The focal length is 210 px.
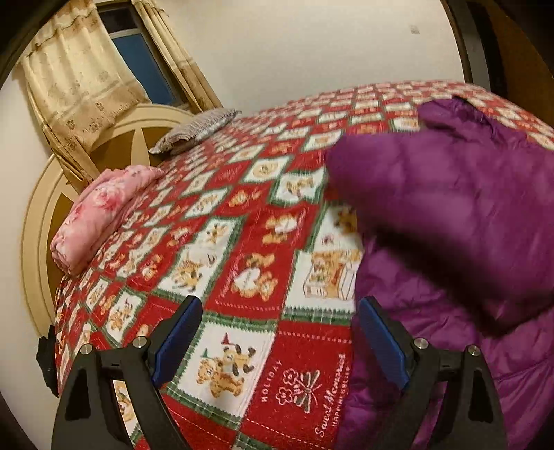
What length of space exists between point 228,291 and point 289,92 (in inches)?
81.83

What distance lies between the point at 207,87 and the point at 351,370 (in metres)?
2.028

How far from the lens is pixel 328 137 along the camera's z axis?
0.401 metres

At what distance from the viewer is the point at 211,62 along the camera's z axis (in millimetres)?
1496

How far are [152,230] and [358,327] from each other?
0.440m

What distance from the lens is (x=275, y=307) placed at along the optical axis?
6.78 inches

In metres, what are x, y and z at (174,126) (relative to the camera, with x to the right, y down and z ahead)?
(-0.763, -0.813, 1.259)

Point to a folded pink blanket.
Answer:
[100,215]

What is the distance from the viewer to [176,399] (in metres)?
0.127

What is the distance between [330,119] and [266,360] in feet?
1.825

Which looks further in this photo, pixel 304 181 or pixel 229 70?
pixel 229 70

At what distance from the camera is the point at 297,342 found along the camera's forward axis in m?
0.142

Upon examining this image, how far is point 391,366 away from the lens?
63mm

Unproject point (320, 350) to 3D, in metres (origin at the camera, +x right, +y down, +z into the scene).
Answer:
(0.028, 0.077, 0.131)

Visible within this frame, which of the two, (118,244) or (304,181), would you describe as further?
(118,244)

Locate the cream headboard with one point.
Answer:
[42,222]

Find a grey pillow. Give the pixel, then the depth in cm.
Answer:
(197,128), 106.8 cm

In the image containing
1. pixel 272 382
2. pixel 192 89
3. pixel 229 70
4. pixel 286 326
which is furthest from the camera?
pixel 229 70

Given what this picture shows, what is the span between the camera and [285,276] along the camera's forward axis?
0.633 ft

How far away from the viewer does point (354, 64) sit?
1327mm
